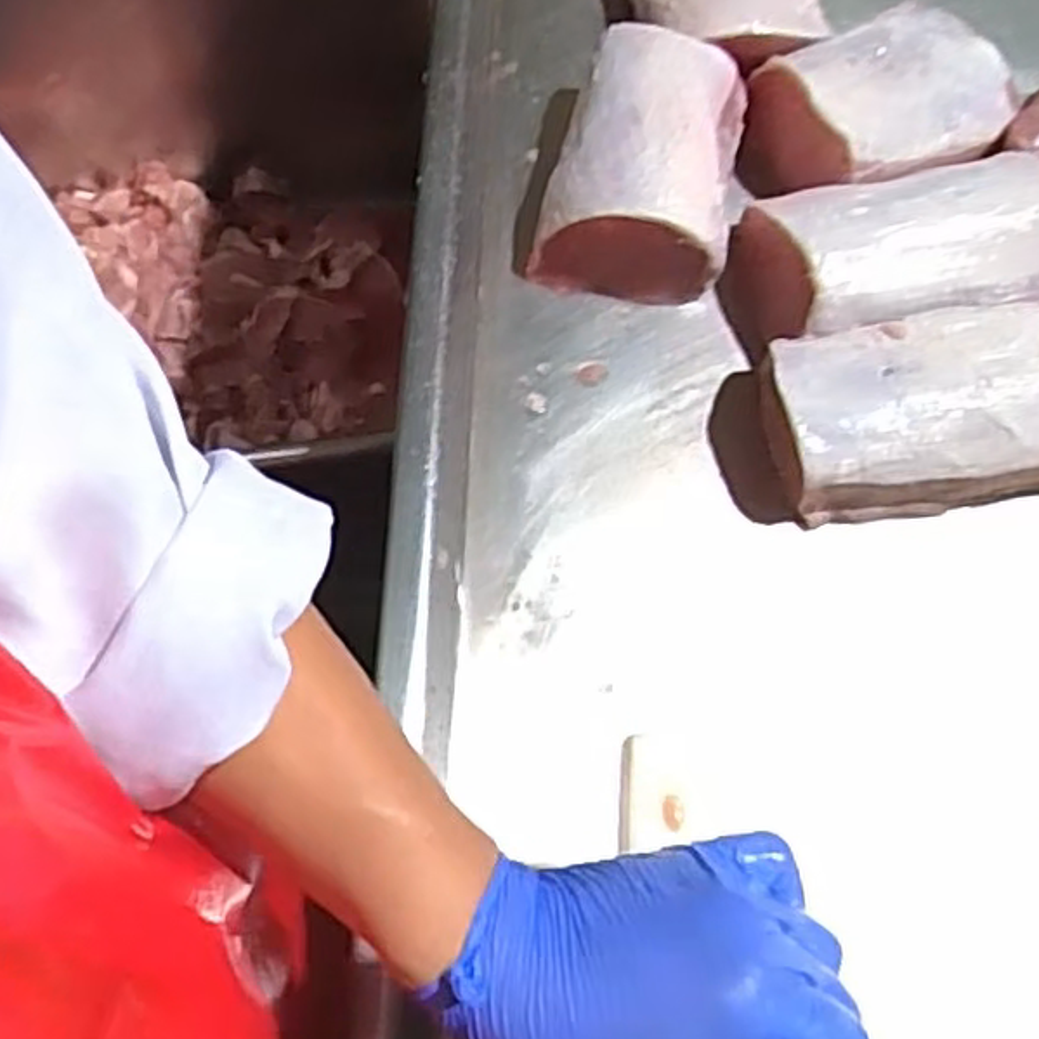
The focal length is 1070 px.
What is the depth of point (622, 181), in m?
0.648
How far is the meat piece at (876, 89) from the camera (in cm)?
70.7
